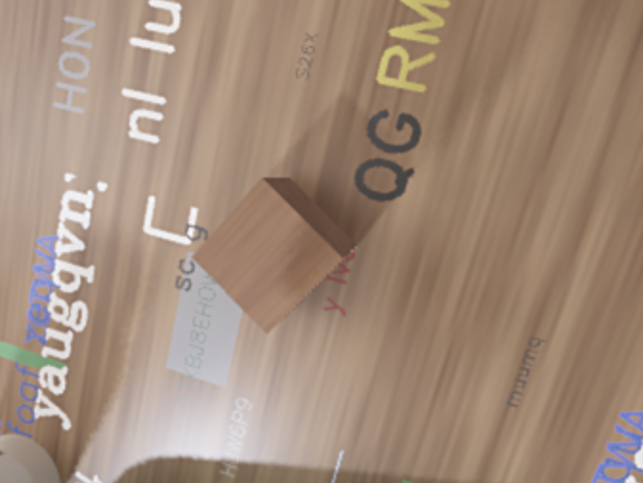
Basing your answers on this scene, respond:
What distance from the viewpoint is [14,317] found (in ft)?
0.799

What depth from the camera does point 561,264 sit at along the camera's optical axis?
7.89 inches

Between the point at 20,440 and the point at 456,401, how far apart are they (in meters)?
0.191

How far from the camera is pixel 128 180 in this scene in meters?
0.226

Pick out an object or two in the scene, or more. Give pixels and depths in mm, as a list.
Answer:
- cube (273, 251): 182 mm

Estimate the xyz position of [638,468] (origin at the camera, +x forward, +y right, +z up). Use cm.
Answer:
(20.2, 10.9, -7.9)

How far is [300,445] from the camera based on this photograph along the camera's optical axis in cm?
22.5

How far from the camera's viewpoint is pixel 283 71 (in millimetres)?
211

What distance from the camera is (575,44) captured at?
0.634ft

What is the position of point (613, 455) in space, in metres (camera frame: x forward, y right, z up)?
(0.203, 0.101, -0.075)

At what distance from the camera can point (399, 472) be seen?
218 mm

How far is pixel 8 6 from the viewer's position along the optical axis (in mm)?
228
